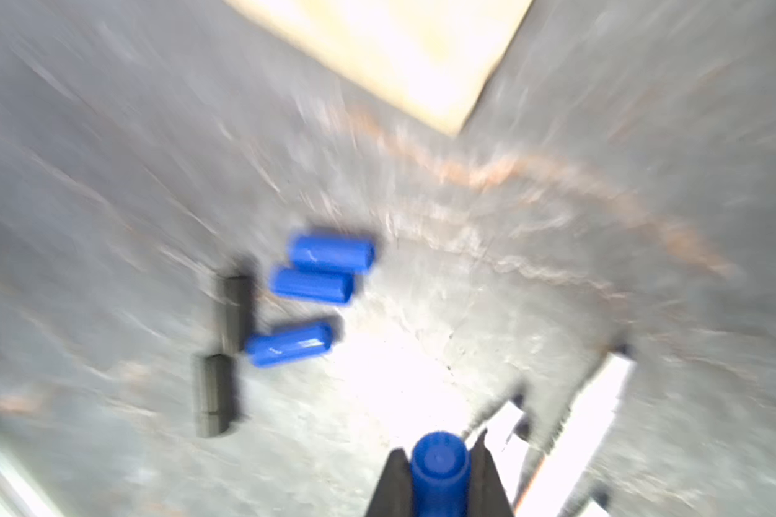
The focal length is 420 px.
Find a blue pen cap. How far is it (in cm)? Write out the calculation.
Location: (302, 343)
Edge pixels: (247, 354), (333, 336)
Size in pixels = √((333 − 247)² + (354 − 336)²) = 88 px
Actual size ≈ 4.1 cm
Distance from the camera = focal length × actual size / size in pixels = 420 × 4.1 / 88 = 19.6 cm
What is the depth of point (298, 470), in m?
0.20
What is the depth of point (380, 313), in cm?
18.9
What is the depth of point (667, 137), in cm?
16.4
